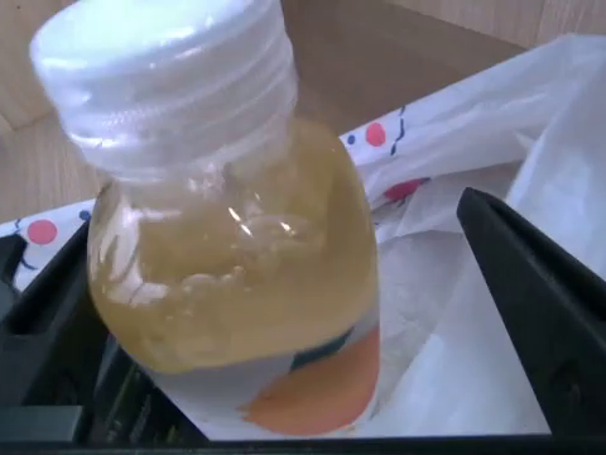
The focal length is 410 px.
1. what depth is point [415, 214] at
24.5 centimeters
2. Length of the straight line joining point [415, 214] and point [408, 317]?
6.3 centimeters
3. Figure out whether point [0, 110] or point [395, 168] is nearer the camera.
Point [395, 168]
4. Estimate how far from the lens point [4, 369] is.
6.4 centimeters
5. Range to point [408, 317]?
21.3 centimeters
6. Less than 65 centimeters from the camera: is that where point [436, 23] is?
Yes
